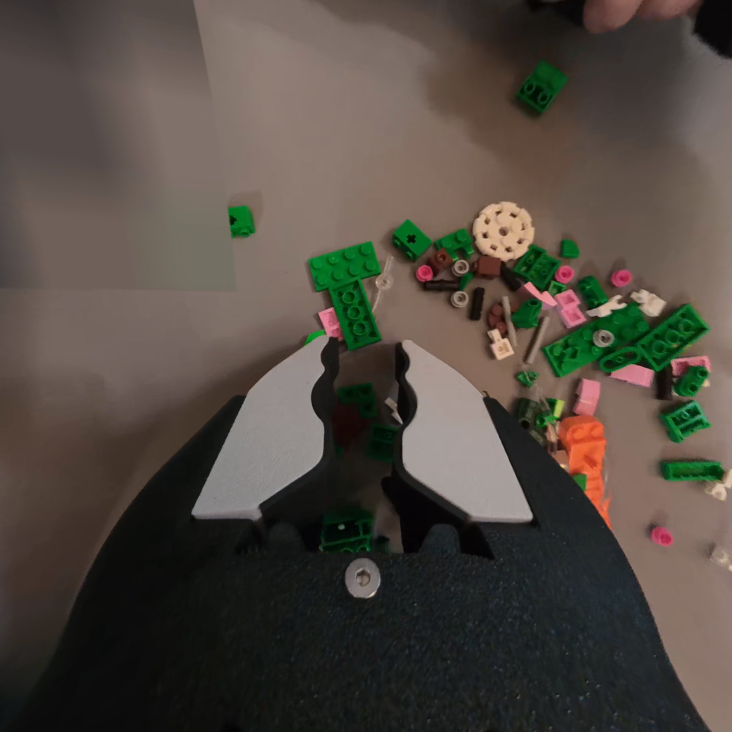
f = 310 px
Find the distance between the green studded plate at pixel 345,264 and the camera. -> 14.7 centimeters
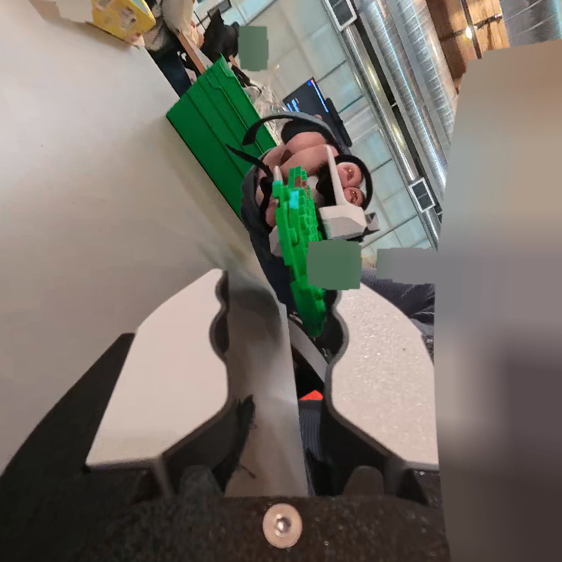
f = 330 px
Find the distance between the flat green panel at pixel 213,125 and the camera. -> 55.5 centimeters
